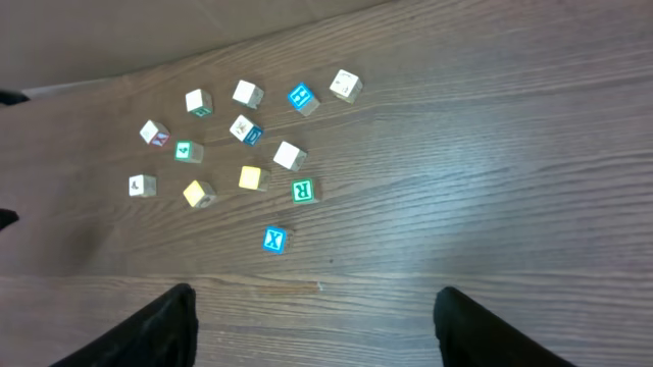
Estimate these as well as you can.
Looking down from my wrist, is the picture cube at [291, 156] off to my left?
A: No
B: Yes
B
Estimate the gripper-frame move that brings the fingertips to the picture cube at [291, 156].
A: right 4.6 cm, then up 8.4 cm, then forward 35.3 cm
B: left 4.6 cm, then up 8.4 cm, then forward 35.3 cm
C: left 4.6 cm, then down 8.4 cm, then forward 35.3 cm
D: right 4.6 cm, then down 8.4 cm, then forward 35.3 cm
C
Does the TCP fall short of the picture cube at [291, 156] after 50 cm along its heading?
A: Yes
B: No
B
